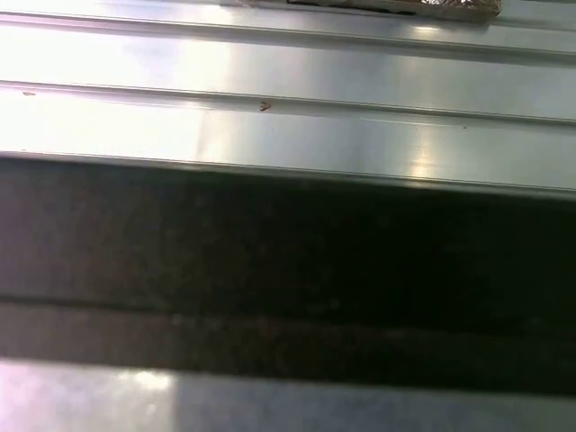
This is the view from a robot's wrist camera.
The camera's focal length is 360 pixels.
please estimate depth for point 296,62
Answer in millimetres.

202 mm

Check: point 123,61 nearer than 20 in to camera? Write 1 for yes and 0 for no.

1

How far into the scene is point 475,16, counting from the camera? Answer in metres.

0.196 m

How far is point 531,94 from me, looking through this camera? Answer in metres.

0.199 m

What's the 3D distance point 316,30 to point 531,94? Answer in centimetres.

12.7 cm

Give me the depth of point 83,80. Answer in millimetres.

198 mm

